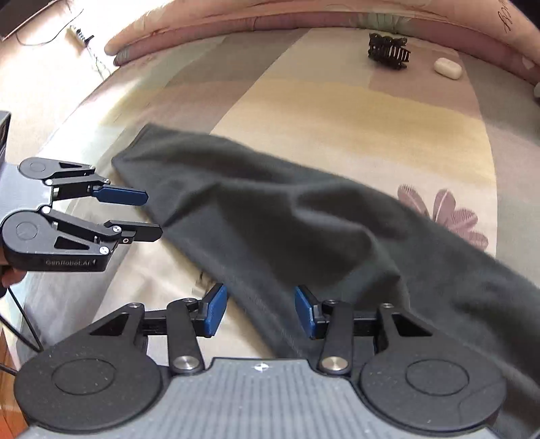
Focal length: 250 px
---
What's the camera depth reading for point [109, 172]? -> 35.9 cm.
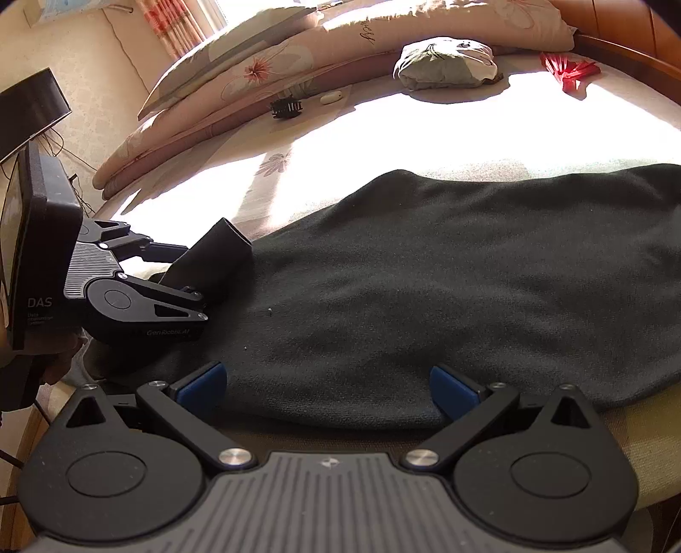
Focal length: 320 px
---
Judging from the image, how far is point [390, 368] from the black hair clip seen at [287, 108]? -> 71.4 cm.
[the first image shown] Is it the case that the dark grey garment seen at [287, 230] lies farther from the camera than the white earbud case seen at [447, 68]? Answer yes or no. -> No.
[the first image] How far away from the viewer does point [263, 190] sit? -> 22.6 cm.
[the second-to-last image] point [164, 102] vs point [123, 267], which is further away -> Point [164, 102].
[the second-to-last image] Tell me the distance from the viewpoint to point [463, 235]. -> 17.2 cm.
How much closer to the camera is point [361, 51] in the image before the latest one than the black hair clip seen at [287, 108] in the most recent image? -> 32.4 cm.
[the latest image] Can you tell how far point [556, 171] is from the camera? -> 21.6 cm.
